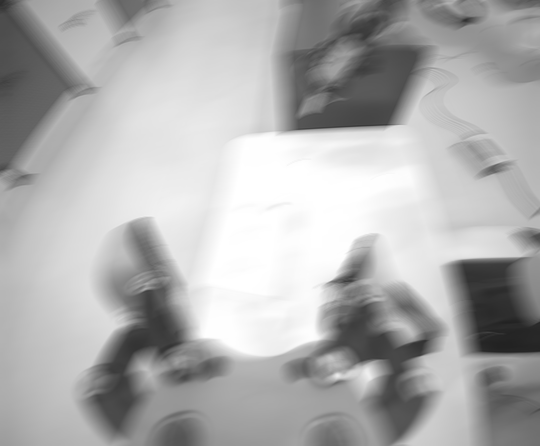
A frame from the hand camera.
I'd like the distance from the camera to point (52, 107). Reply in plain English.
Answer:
Around 2.19 metres.
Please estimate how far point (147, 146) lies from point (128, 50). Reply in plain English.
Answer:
Close to 2.58 metres.
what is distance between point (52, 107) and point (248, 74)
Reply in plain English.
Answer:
My estimate is 2.37 metres.
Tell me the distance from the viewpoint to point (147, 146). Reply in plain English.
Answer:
Around 1.78 metres.
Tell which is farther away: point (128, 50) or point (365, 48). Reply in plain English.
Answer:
I think point (128, 50).
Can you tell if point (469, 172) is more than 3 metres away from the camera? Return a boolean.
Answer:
false
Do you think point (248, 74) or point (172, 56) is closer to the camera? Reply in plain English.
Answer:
That would be point (248, 74).
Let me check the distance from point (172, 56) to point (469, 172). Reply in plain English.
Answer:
Just about 3.35 metres.
